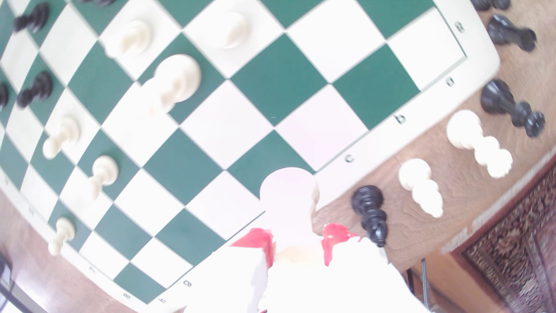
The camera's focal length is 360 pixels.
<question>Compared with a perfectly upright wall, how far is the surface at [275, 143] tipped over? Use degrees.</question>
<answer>89</answer>
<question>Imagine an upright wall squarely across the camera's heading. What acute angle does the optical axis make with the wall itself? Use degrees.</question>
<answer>26</answer>
